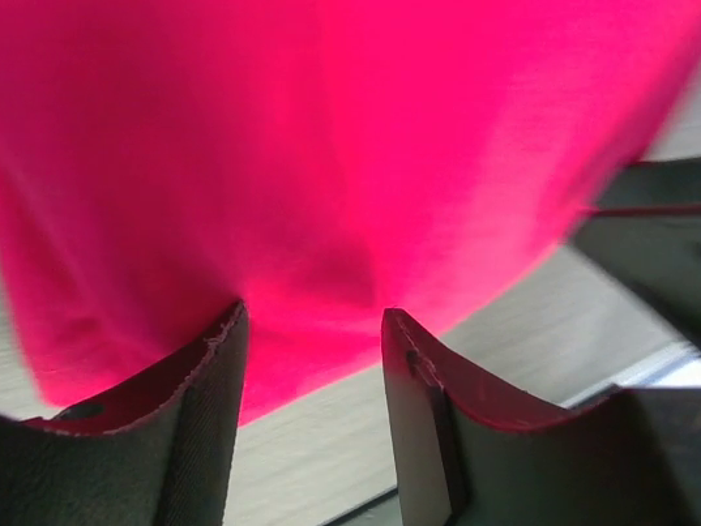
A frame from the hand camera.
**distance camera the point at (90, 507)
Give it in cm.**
5cm.

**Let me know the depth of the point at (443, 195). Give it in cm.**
17cm.

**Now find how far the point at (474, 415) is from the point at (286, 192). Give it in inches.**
3in.

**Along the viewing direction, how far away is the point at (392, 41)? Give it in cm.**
13cm.

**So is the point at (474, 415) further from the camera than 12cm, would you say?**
No.

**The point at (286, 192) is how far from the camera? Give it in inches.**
5in.

